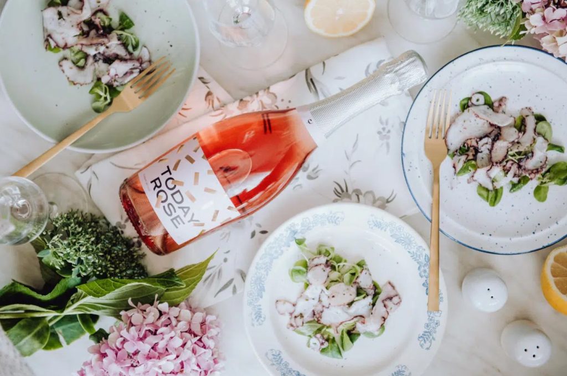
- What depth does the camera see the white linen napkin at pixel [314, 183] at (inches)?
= 28.5
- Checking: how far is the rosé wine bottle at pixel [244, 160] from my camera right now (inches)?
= 26.3
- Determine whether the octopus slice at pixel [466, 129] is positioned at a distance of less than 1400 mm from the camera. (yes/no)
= Yes.
